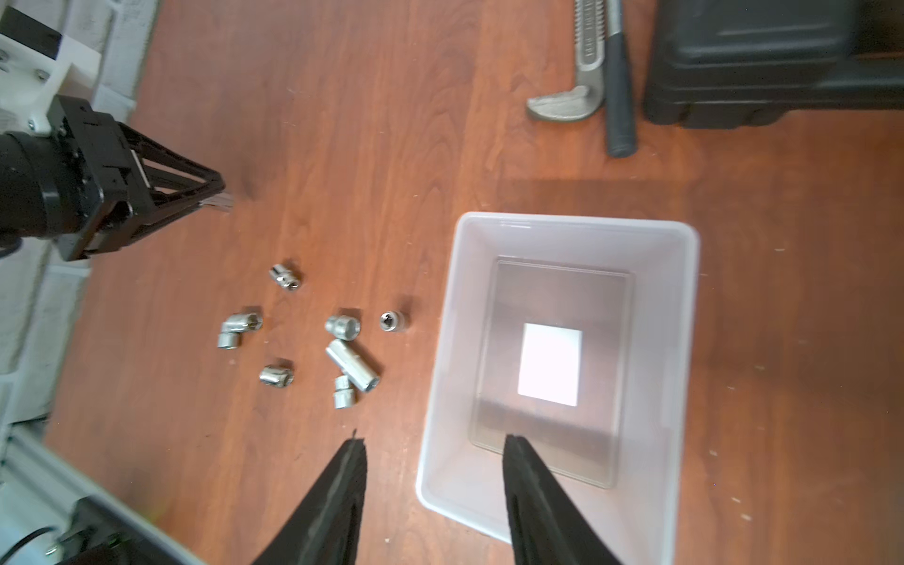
Question: Give the vector from the gripper fingertips to the black grip in centimeters, in the camera frame with x right, y down, z forward.
Answer: 12.4, -16.2, 12.0

Question: Could you work out the 3D offset from the gripper's fingertips to the longest socket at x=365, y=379? Three numbers please, in centimeters, along the camera axes: x right, y down, z forward.
Answer: -5.7, 2.4, 15.6

